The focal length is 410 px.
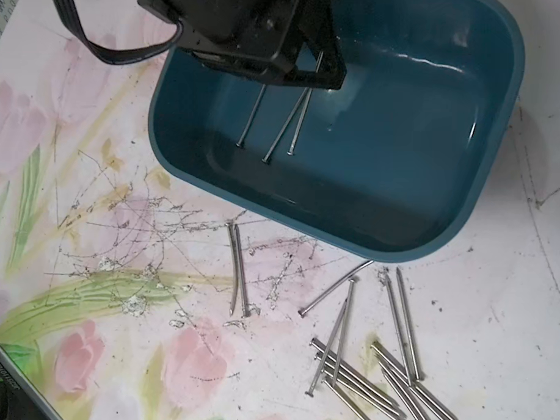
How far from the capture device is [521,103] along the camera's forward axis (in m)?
0.29

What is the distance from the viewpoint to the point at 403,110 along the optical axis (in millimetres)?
316

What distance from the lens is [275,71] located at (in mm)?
224

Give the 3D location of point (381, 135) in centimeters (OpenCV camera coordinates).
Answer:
(7.9, -5.3, 31.9)

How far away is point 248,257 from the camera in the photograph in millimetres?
346

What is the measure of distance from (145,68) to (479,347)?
0.38 metres

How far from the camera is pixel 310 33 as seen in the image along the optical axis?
0.22 meters

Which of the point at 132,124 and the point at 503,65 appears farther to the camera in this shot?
the point at 132,124

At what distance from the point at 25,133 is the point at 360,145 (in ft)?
1.26

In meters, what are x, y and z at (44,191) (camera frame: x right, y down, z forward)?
(-0.253, -0.018, 0.449)

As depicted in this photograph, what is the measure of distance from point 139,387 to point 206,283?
0.11 meters

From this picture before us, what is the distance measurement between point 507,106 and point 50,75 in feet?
1.53

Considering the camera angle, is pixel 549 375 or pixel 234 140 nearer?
pixel 549 375

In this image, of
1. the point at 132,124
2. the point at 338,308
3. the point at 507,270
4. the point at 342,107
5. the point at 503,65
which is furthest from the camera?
the point at 132,124

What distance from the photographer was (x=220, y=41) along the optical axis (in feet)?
0.74

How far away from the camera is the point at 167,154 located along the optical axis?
32.1cm

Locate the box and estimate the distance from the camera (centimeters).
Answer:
(279, 125), 35.4 centimeters

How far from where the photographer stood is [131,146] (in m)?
0.41
